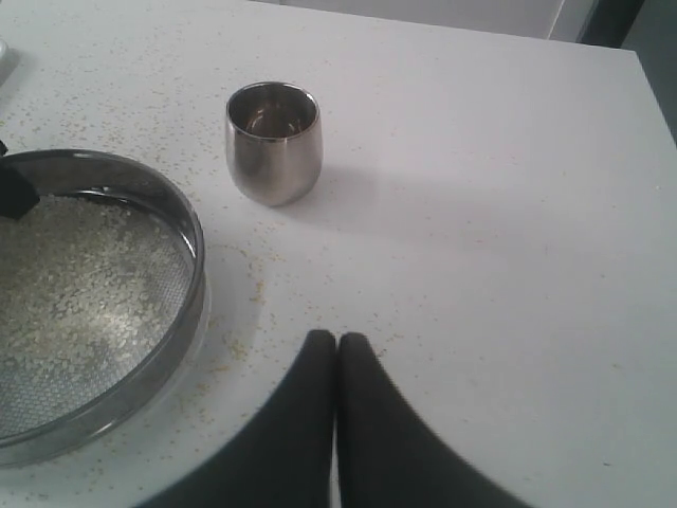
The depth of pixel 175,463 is 29.1 cm.
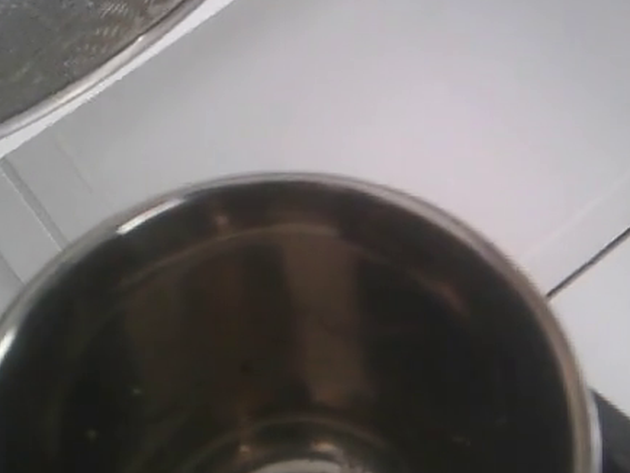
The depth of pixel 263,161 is 88.1 cm.
